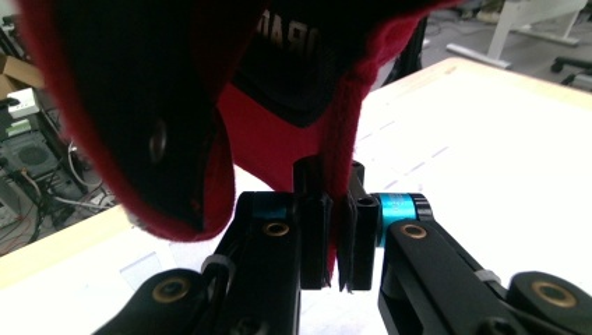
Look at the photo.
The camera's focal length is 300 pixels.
the spot at pixel 18,45 or the spot at pixel 275,92 farther away	The spot at pixel 18,45.
nearest pick (the spot at pixel 522,71, the spot at pixel 568,198)	The spot at pixel 568,198.
depth reading for the spot at pixel 14,48	2.01 m.
more remote of the spot at pixel 28,182 and the spot at pixel 573,23	The spot at pixel 573,23.
3D dist the spot at pixel 28,182 to the spot at pixel 573,23	3.57 m.
distance the spot at pixel 14,48 to the spot at pixel 275,92	2.79 m.
